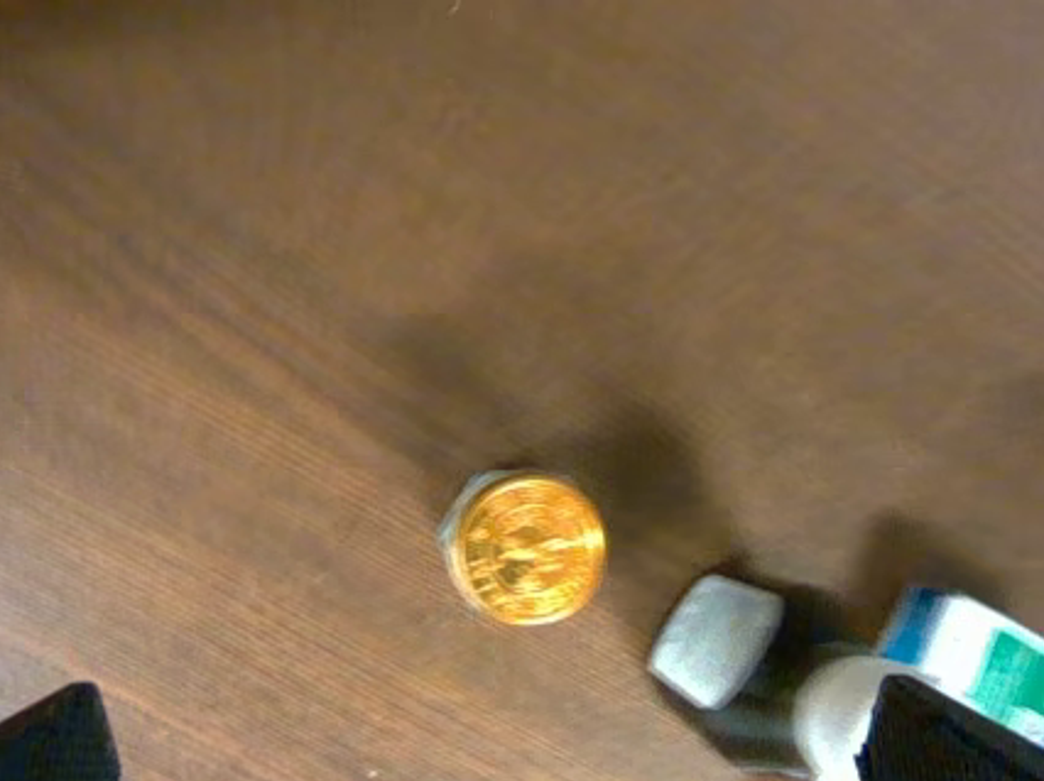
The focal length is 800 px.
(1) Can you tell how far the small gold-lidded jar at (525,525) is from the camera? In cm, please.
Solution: The small gold-lidded jar at (525,525) sits about 20.9 cm away.
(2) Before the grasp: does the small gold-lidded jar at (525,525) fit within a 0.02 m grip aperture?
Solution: Nope.
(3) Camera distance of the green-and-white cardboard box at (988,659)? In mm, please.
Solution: Maybe 247 mm.
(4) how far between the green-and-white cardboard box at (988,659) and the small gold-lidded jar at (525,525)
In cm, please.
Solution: About 15.8 cm, straight-line.
